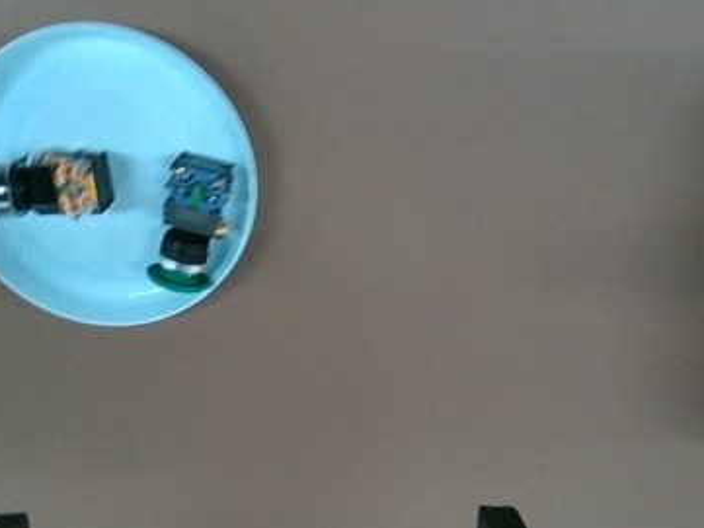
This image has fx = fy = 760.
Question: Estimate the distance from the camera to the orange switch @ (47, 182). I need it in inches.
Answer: 16.7

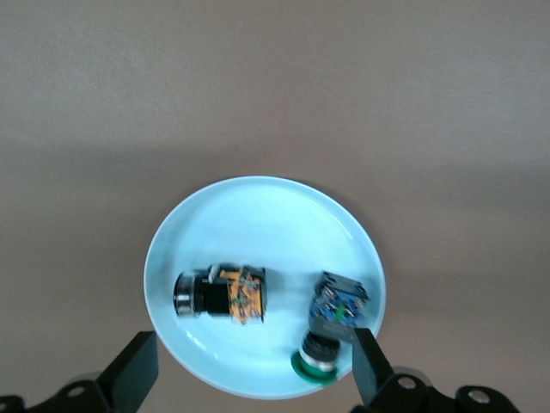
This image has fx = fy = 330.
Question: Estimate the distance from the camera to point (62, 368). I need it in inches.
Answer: 12.2

